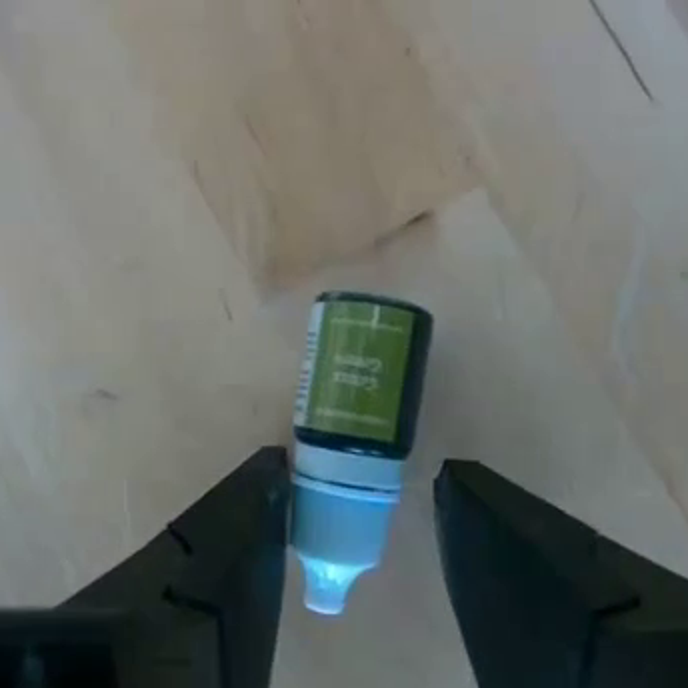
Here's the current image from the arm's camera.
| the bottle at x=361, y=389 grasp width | 1.7 cm |
